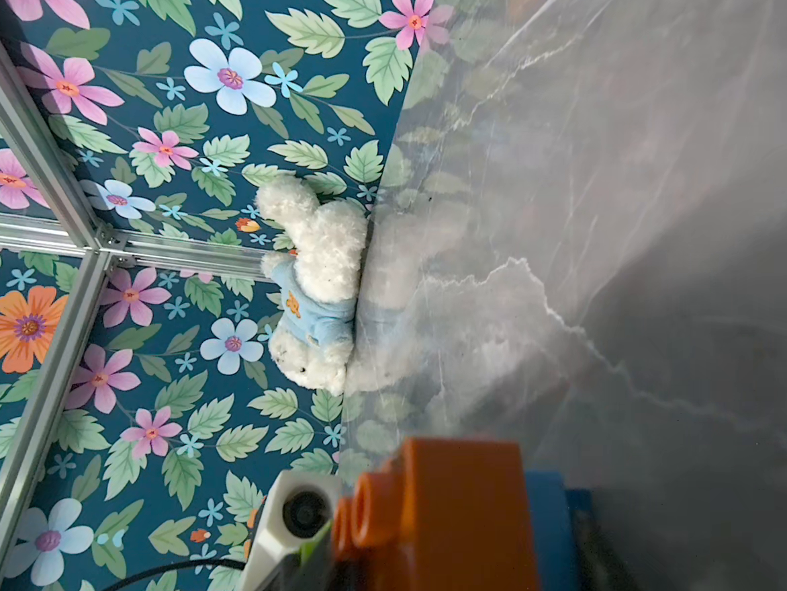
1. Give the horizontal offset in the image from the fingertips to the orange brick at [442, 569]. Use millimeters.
left by 2 millimetres
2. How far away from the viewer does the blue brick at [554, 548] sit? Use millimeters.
85 millimetres
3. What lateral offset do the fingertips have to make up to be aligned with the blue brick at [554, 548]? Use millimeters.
right by 19 millimetres
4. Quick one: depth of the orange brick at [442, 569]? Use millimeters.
66 millimetres
